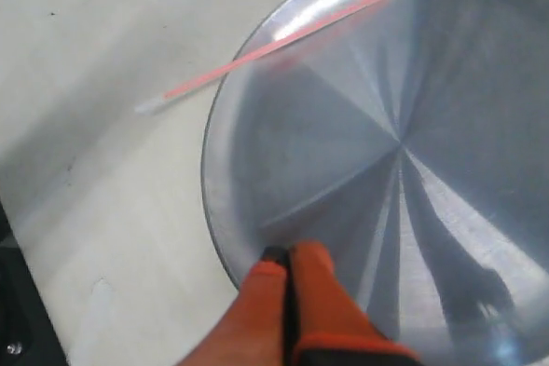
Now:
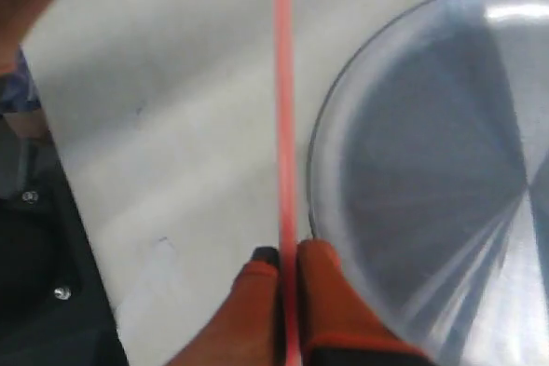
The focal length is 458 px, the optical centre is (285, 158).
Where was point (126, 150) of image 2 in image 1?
[63, 206]
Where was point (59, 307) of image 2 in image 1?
[15, 364]
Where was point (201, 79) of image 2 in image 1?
[117, 125]
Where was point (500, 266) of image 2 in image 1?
[395, 227]
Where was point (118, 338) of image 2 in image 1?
out of view
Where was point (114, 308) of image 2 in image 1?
[66, 355]
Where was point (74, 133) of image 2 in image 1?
[21, 203]
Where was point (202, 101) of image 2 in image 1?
[120, 144]
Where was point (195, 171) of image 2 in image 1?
[120, 210]
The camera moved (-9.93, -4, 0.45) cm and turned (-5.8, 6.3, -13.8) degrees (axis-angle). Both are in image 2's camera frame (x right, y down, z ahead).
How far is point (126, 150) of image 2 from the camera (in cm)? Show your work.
Same point in image 1: (63, 206)
Lens distortion: small
With the camera's turn undone = (63, 206) rotated by (5.8, -6.3, 13.8) degrees = (-2, 97)
Disparity in x = -2 − 126 = -128 px
Pixels from centre = -2 − 285 = -287 px
Depth = (focal length × move right − pixels from centre × move ahead) / disparity = (458 × (-9.93) − (-287) × 0.45) / (-128) = (-4547.94 − (-129.15)) / (-128) = -4418.79 / (-128) = 34.5 cm
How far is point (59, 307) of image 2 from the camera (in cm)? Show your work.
Same point in image 1: (15, 364)
Lens distortion: small
With the camera's turn undone = (15, 364) rotated by (5.8, -6.3, 13.8) degrees = (-86, 246)
Disparity in x = -86 − 59 = -145 px
Pixels from centre = -86 − 285 = -371 px
Depth = (focal length × move right − pixels from centre × move ahead) / disparity = (458 × (-9.93) − (-371) × 0.45) / (-145) = (-4547.94 − (-166.95)) / (-145) = -4380.99 / (-145) = 30.2 cm
